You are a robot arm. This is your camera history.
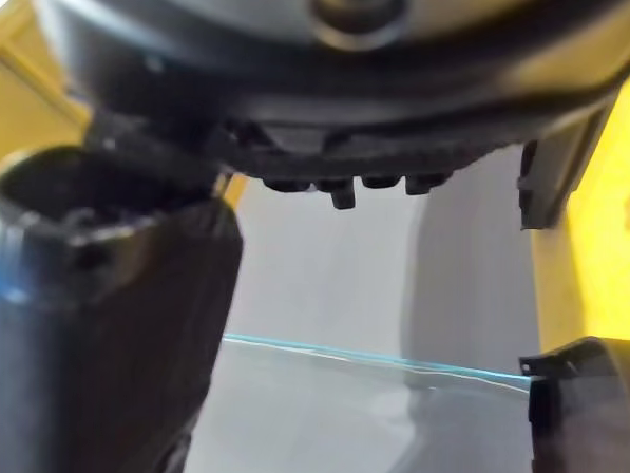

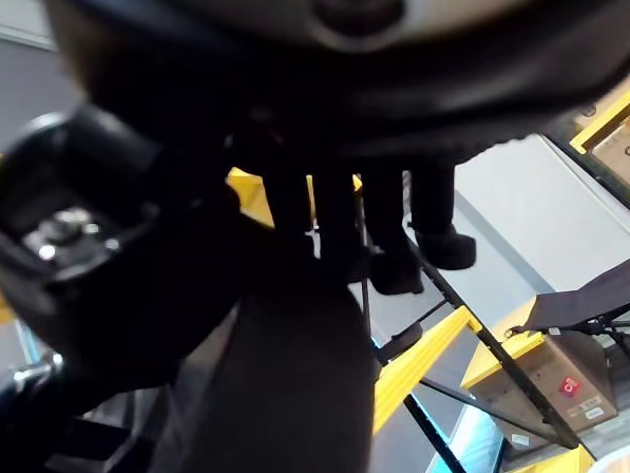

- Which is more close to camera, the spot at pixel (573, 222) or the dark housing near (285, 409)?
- the dark housing near (285, 409)
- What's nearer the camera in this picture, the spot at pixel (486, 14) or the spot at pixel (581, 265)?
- the spot at pixel (486, 14)
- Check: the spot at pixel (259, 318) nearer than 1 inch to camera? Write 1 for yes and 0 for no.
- 0
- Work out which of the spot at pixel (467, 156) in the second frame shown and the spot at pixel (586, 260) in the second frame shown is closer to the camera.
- the spot at pixel (467, 156) in the second frame shown
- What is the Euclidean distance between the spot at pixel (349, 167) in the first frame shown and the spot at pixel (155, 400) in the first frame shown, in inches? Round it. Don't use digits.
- two inches
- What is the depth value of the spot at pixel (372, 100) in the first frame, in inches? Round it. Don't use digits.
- two inches
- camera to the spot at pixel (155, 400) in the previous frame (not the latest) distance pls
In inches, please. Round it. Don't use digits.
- two inches
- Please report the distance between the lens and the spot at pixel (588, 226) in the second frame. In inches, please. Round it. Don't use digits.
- eighty-one inches
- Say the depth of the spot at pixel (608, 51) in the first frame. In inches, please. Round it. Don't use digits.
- two inches
